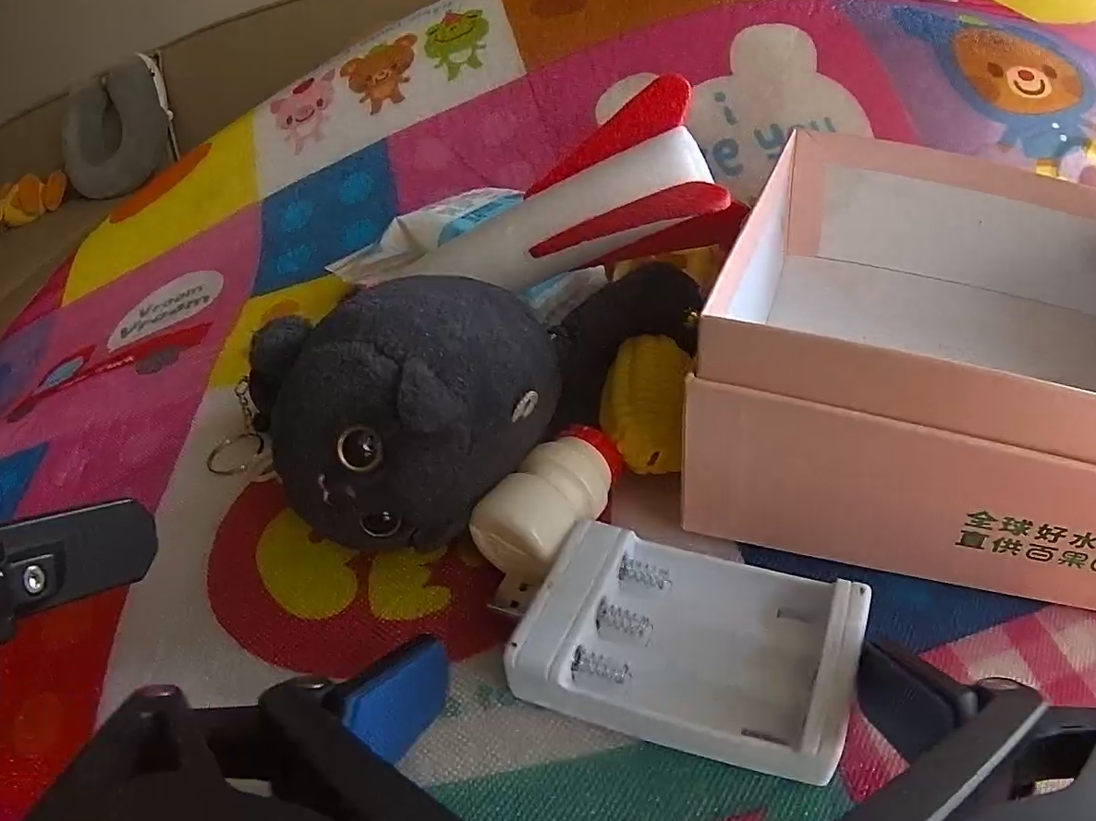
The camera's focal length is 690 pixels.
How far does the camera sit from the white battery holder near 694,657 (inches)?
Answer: Around 6.0 in.
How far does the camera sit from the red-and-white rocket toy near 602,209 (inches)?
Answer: Around 8.0 in.
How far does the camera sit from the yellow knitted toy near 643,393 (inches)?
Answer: Around 7.8 in.
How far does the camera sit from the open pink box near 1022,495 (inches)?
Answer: Around 5.7 in.
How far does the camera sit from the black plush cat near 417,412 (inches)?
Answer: Around 5.8 in.
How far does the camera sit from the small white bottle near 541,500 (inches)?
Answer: Around 6.8 in.
